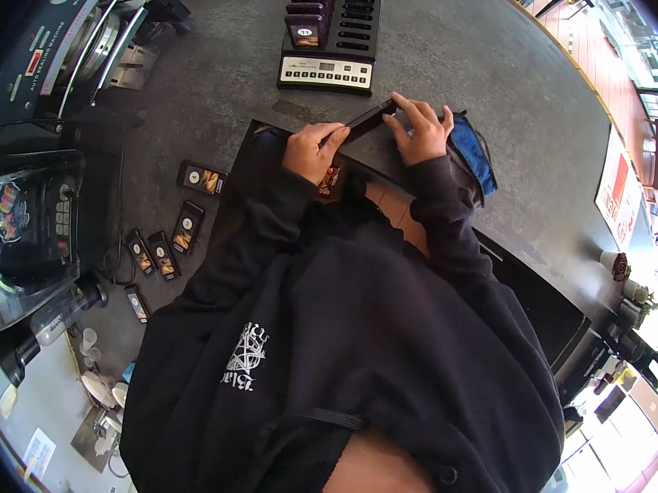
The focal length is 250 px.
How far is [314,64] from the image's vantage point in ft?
1.028

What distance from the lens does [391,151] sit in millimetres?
379

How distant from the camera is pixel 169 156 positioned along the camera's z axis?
0.367 m

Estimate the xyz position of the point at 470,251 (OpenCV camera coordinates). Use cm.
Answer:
(19.5, 0.5, 30.9)

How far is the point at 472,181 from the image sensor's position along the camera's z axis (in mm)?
364

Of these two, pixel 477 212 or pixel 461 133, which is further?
pixel 477 212

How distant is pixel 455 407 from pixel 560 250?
0.555 meters

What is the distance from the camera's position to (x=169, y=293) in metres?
0.448

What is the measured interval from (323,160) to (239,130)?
0.164 m

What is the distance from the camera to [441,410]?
0.139 m

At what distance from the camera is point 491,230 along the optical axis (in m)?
0.414

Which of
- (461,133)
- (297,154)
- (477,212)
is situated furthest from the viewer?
(477,212)

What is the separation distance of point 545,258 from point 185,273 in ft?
2.557

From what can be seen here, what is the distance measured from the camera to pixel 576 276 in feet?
1.440

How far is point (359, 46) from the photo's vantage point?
29.7cm

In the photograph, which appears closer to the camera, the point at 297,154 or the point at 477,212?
the point at 297,154

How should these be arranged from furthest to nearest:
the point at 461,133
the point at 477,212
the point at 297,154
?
the point at 477,212, the point at 461,133, the point at 297,154

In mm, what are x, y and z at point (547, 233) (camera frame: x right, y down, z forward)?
(487, -37, 407)

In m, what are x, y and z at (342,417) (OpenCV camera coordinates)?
(0.007, 0.098, 0.121)

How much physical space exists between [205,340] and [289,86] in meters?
0.368

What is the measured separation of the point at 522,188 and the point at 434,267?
283 millimetres

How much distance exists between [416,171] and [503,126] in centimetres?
23.8
